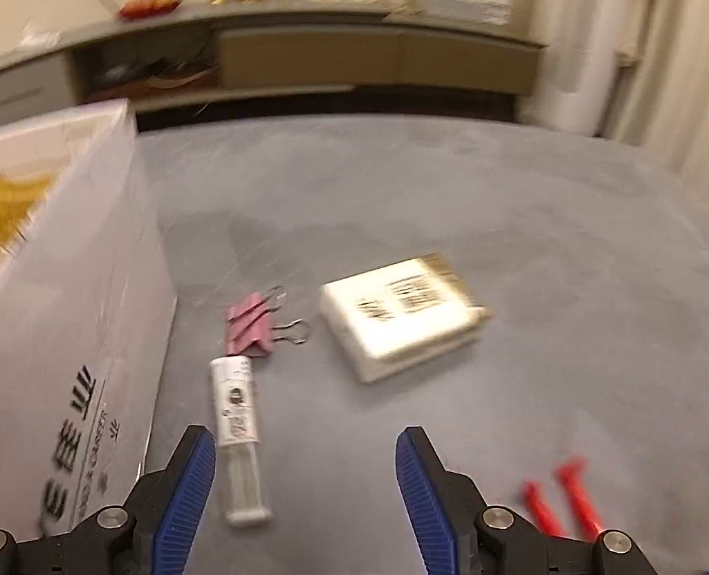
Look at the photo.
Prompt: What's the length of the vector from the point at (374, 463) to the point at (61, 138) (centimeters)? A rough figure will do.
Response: 20 centimeters

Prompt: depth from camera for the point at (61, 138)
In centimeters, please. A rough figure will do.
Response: 15 centimeters

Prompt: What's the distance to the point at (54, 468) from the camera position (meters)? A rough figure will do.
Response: 0.09 meters

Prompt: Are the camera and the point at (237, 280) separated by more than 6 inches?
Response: yep

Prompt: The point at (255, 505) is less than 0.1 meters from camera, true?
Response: nope

